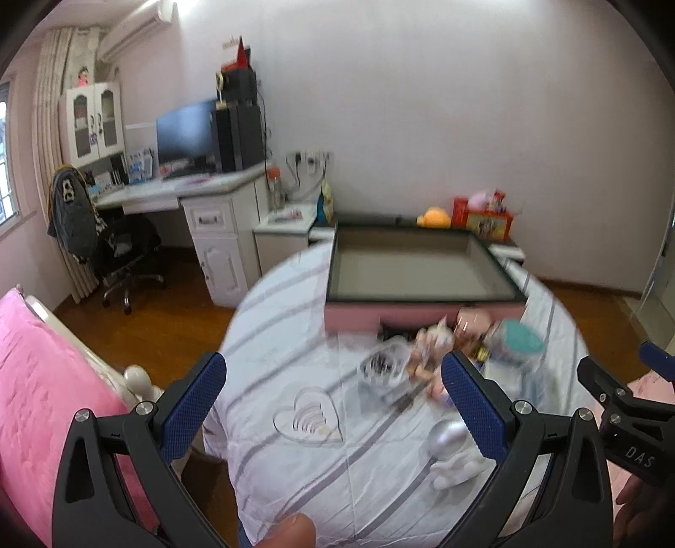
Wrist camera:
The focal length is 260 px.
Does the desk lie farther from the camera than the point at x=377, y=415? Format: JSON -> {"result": true}
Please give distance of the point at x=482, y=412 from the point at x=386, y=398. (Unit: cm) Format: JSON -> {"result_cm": 18.8}
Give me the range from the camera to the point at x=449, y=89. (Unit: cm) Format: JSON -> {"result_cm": 104.6}
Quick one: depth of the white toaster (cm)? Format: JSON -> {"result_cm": null}
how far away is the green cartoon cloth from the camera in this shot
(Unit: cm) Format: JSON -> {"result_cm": null}
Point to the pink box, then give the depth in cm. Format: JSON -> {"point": [422, 314], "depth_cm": 30.1}
